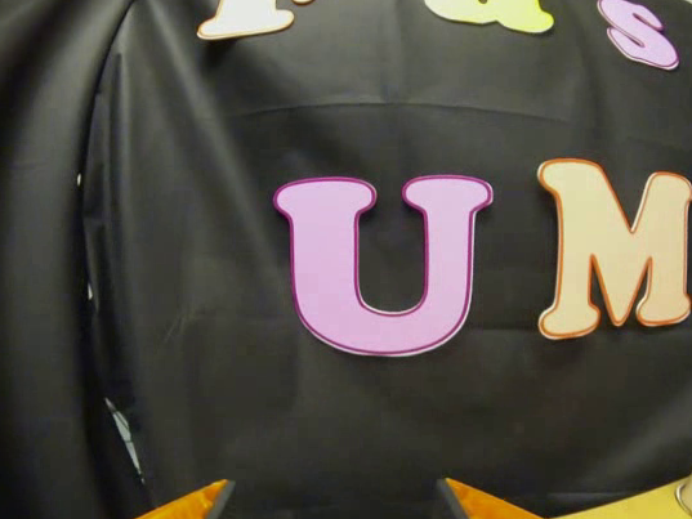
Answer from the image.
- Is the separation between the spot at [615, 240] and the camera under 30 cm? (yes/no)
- no
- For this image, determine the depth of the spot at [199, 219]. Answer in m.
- I'd say 0.587 m.
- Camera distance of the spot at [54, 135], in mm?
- Approximately 450 mm.
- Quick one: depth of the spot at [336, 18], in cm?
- Roughly 59.4 cm from the viewpoint.
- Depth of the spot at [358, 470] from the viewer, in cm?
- Maybe 56.3 cm.
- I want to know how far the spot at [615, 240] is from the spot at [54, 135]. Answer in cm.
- Around 83.5 cm, point to point.
